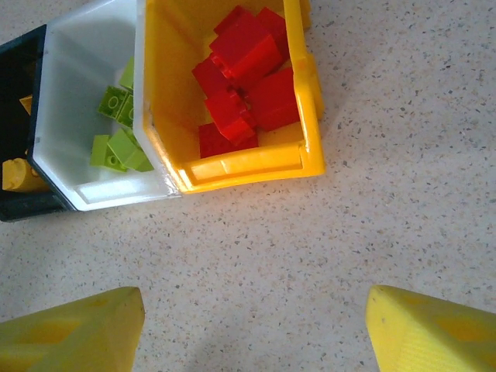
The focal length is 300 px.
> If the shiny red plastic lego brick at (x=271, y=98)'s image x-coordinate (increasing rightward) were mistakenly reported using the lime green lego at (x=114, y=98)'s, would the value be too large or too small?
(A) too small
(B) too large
A
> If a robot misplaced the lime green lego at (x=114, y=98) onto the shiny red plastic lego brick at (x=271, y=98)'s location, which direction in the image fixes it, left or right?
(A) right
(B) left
B
